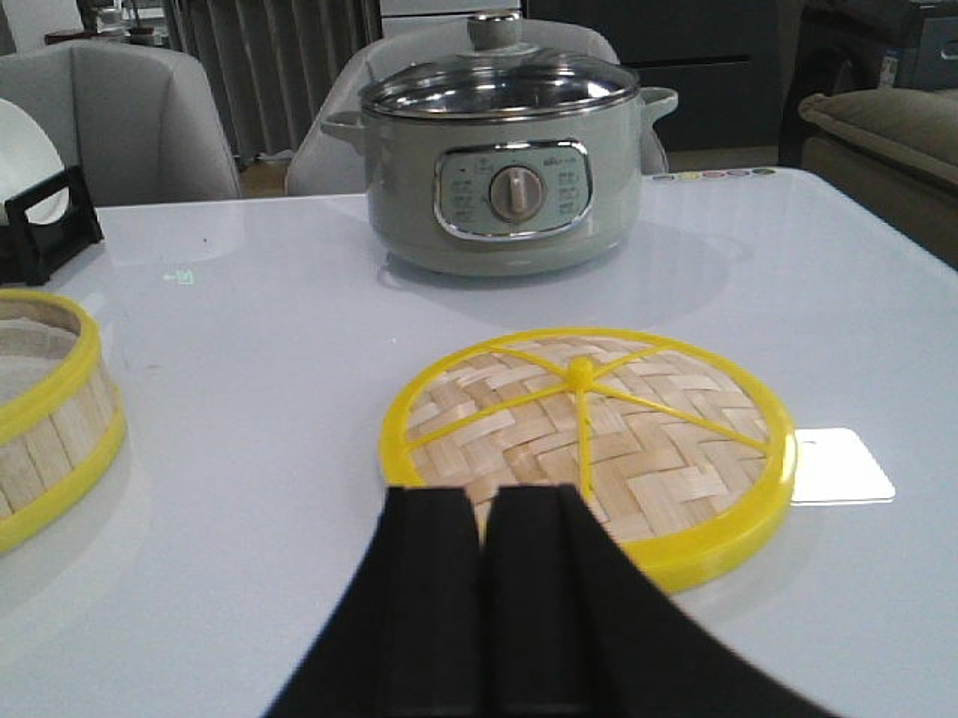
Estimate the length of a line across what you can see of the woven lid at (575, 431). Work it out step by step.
True size: about 21.6 cm
Opposite edges: (419, 377), (787, 505)
Size in the image = sqrt((787 - 419)^2 + (505 - 377)^2) = 390 px
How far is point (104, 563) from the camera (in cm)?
35.8
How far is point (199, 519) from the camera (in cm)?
38.2
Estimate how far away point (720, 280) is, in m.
0.60
